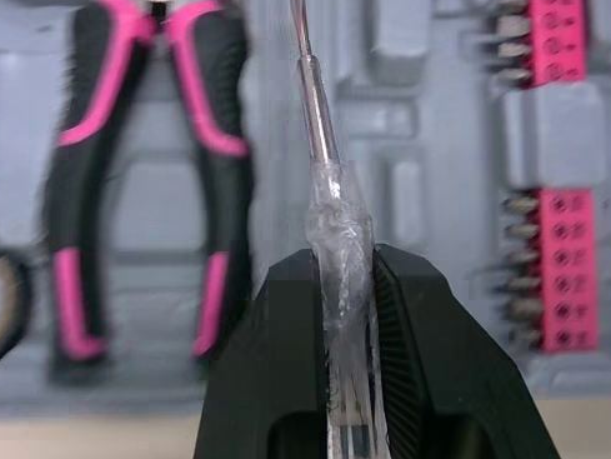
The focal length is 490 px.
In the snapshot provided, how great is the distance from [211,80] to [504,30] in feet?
0.29

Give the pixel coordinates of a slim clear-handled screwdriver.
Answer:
[311,96]

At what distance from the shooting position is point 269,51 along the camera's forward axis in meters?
0.14

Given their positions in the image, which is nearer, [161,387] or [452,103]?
[161,387]

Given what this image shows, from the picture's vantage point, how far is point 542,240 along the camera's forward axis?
0.14 m

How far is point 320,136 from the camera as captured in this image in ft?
0.37

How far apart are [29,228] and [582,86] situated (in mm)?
161

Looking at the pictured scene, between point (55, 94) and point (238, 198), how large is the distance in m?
0.06

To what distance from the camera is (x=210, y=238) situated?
0.13 m

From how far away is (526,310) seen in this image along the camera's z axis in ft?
0.46

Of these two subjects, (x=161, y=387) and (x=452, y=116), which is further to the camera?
(x=452, y=116)

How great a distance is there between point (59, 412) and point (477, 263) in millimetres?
125

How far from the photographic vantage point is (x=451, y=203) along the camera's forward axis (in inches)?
5.93

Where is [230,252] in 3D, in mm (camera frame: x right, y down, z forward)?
(-20, 6, 132)

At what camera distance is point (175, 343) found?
14.1cm

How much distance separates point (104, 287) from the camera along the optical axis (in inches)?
5.45

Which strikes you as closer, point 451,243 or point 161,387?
point 161,387

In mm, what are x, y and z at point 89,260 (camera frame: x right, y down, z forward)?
(-59, 8, 132)
